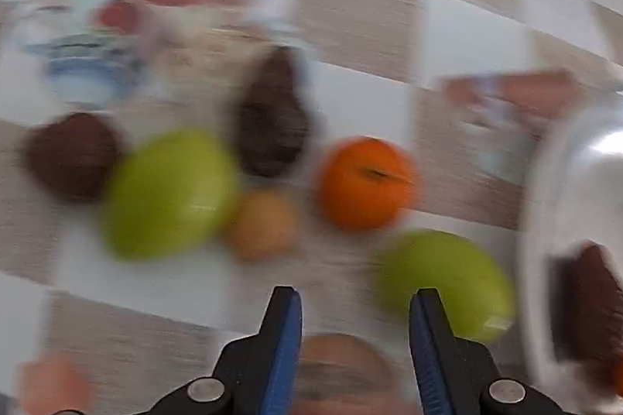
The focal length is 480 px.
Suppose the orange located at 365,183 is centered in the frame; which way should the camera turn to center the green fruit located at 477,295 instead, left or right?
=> right
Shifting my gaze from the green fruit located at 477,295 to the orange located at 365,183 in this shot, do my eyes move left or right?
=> left
